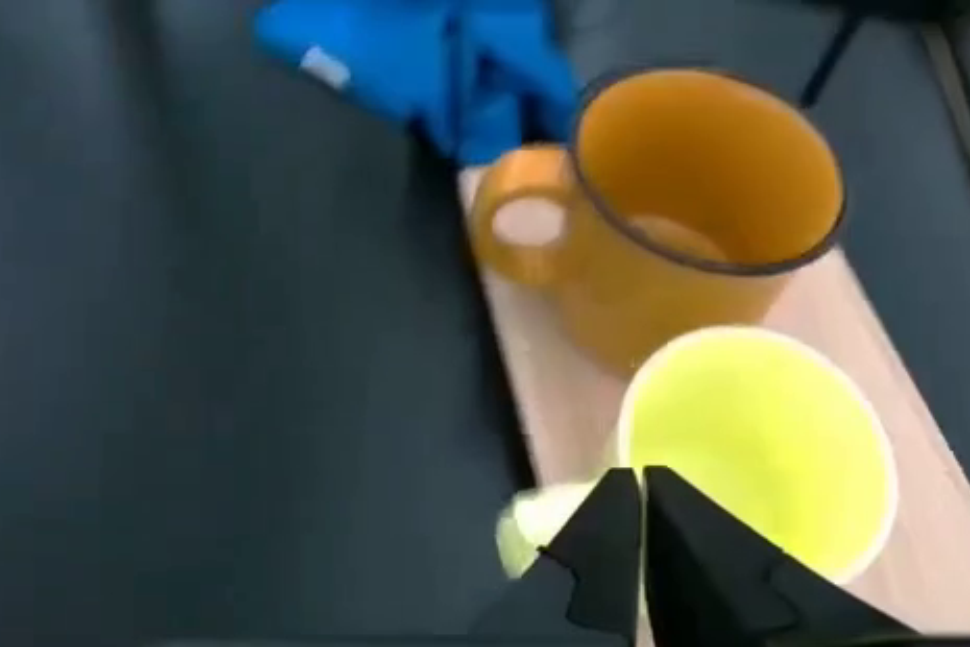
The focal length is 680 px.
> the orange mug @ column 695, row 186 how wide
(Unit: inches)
5.0 inches.
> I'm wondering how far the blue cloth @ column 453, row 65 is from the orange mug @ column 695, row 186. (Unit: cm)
20.8 centimetres.
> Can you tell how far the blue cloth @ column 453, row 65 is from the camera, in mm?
423 millimetres.
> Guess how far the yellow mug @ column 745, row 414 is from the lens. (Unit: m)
0.244 metres.
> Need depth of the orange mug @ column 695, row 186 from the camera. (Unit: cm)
30.4 centimetres.
